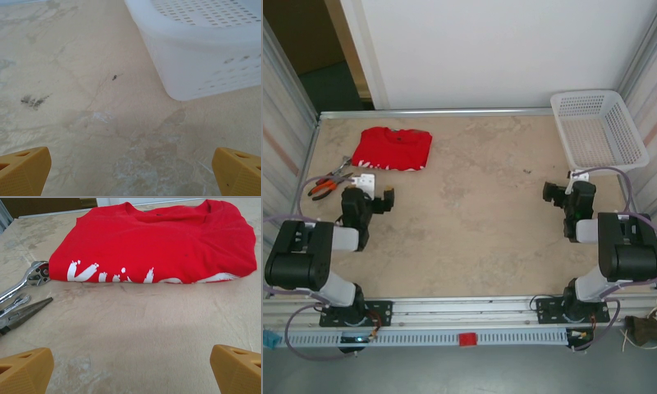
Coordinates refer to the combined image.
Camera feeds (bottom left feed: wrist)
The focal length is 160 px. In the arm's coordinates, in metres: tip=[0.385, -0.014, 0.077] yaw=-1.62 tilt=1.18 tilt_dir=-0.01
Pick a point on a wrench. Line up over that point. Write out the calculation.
Wrench: at (24, 283)
Going straight down, the gripper lands at: (135, 379)
Gap right in the image ≈ -0.143 m
Gap up in the image ≈ 0.110 m
Image right, in the arm's axes = (cos(yaw), sin(yaw)) = (cos(-1.62), sin(-1.62)) = (-0.049, -0.999)
Image up, in the arm's axes = (-sin(yaw), cos(yaw)) = (0.999, -0.049)
Move = gap right * image right + gap up * image up = -0.143 * (-0.049, -0.999) + 0.110 * (0.999, -0.049) = (0.117, 0.137) m
Goal = tip + move = (0.385, -0.014) + (0.117, 0.137) = (0.502, 0.123) m
Length of the move = sqrt(0.117^2 + 0.137^2) = 0.180 m
Lined up before the move (within 0.02 m)? 0.180 >= 0.02, so no
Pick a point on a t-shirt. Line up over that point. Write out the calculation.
T-shirt: at (155, 242)
Going straight down, the gripper lands at: (135, 379)
Gap right in the image ≈ 0.030 m
Gap up in the image ≈ 0.149 m
Image right, in the arm's axes = (cos(yaw), sin(yaw)) = (cos(-1.62), sin(-1.62)) = (-0.049, -0.999)
Image up, in the arm's axes = (-sin(yaw), cos(yaw)) = (0.999, -0.049)
Move = gap right * image right + gap up * image up = 0.030 * (-0.049, -0.999) + 0.149 * (0.999, -0.049) = (0.147, -0.037) m
Goal = tip + move = (0.385, -0.014) + (0.147, -0.037) = (0.532, -0.051) m
Length of the move = sqrt(0.147^2 + (-0.037)^2) = 0.152 m
Lined up before the move (within 0.02 m)? 0.152 >= 0.02, so no
